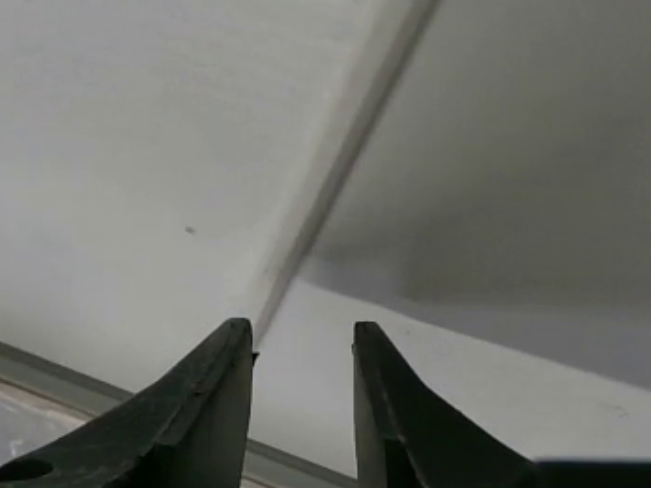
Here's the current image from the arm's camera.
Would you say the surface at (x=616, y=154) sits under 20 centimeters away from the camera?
Yep.
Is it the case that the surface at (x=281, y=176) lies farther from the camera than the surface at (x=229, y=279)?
Nope.
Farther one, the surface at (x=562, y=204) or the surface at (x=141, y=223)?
surface at (x=141, y=223)
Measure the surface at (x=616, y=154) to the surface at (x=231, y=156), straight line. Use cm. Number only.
6.7
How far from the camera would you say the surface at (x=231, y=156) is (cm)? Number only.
13.4
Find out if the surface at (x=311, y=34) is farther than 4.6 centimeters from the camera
Yep.
